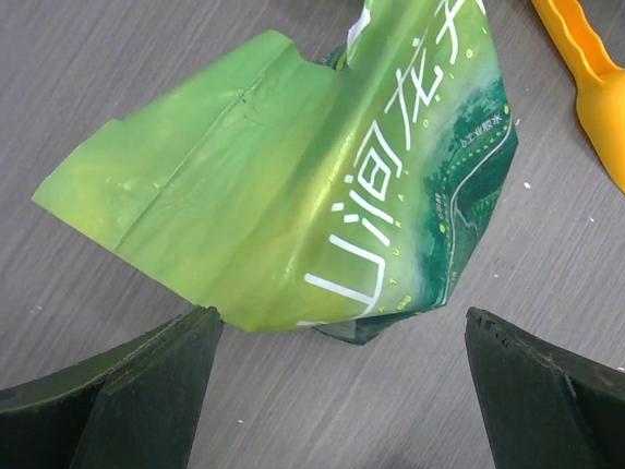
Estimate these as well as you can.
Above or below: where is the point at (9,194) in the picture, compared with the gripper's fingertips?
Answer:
above
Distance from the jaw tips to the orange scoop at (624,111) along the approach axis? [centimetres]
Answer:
21.5
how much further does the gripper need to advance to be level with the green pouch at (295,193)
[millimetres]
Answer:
47
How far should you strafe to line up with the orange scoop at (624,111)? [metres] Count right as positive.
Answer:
0.216
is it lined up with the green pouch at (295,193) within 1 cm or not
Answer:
no
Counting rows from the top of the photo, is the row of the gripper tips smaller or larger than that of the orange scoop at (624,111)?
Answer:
larger
